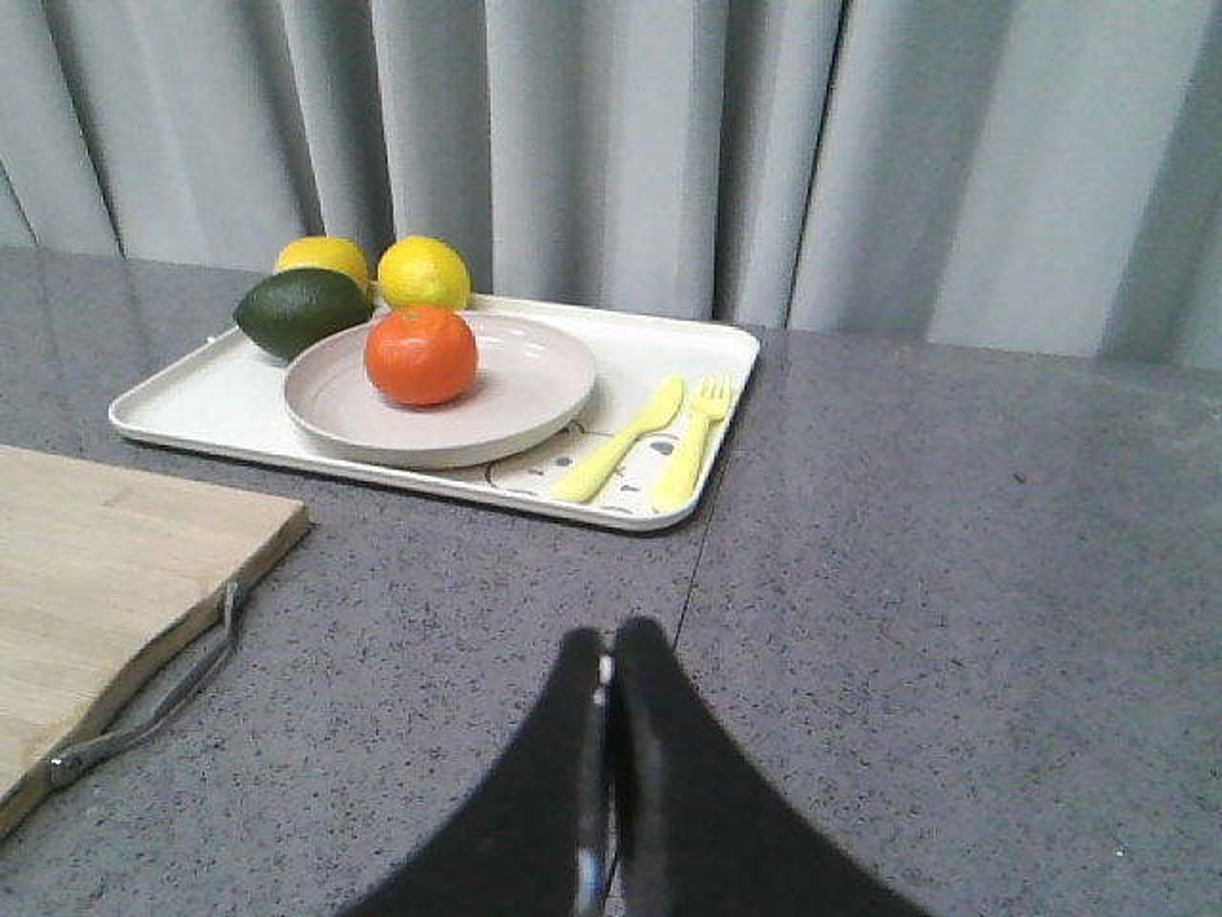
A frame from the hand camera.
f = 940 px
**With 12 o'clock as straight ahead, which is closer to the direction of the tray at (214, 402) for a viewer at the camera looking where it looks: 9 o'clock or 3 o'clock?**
9 o'clock

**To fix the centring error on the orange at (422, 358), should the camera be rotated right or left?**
left

